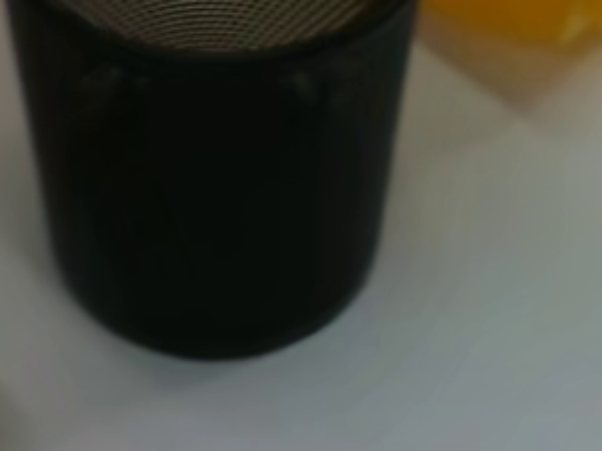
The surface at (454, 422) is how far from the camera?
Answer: I'd estimate 28.6 cm.
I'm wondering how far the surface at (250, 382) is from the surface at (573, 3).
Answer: I get 11.6 cm.
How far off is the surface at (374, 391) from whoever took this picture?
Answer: I'd say 29.0 cm.
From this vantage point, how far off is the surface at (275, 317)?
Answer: Roughly 28.2 cm from the viewpoint.
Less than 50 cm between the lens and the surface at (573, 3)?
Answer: yes
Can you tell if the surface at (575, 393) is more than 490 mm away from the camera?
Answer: no
